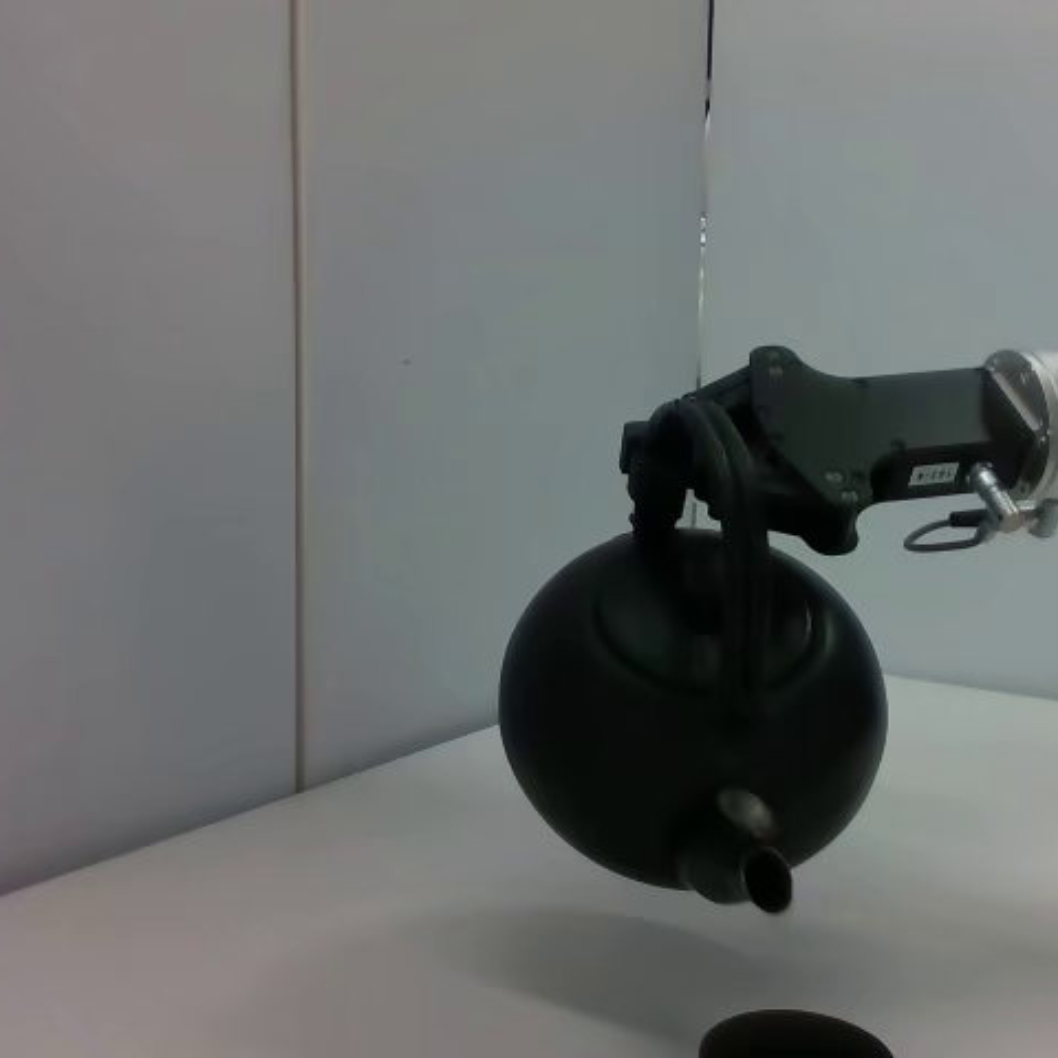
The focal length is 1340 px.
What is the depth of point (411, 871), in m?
0.558
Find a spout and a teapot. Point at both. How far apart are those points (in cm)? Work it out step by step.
Spout: at (752, 871), depth ~ 36.8 cm
Teapot: at (686, 706), depth ~ 39.1 cm
Gap in the image plane ~ 4.5 cm
Depth gap = 39.1 - 36.8 = 2.3 cm
Total distance = sqrt(gap in the image plane**2 + depth gap**2) = sqrt(4.5**2 + 2.3**2) = 5.1 cm
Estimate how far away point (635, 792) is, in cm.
39.2
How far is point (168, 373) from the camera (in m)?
0.573
